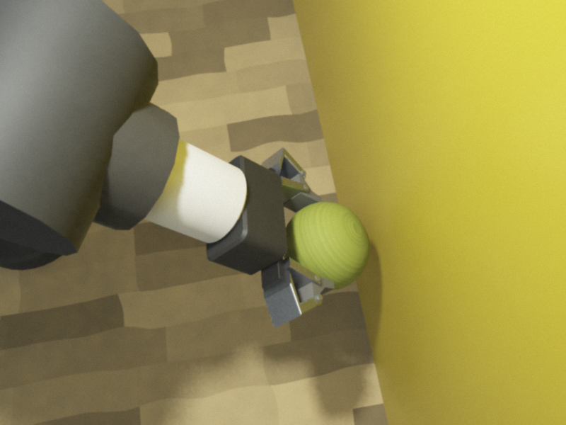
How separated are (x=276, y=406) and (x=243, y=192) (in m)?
0.293

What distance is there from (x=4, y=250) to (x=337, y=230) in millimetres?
390

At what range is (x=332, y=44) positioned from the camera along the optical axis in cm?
52.0

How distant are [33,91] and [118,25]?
5.9cm

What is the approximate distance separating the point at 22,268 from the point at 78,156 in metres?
0.403

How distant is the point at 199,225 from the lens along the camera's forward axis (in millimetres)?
345

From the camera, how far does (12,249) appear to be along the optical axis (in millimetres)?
589

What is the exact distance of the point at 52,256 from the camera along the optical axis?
0.607 m

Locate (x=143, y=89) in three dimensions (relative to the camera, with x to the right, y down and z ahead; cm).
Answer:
(-7.7, -6.8, 30.2)

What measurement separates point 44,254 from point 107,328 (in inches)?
4.20

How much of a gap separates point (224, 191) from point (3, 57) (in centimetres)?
14.4

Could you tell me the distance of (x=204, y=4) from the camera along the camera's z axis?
763 mm

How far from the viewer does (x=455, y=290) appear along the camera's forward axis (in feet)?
0.948

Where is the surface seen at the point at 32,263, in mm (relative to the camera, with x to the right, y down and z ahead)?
(-276, 56, 599)

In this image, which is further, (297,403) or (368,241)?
(297,403)

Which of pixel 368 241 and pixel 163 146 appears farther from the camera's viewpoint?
pixel 368 241

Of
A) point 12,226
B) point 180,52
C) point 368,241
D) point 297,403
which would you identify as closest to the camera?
point 12,226

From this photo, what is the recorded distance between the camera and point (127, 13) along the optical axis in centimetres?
75.9

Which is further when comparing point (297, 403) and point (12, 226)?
point (297, 403)

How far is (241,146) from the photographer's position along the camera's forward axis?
2.210 feet

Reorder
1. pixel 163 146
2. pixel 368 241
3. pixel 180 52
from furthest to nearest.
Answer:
1. pixel 180 52
2. pixel 368 241
3. pixel 163 146

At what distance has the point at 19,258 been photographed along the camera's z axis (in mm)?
586

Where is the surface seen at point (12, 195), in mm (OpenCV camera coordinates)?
(-119, -7, 239)
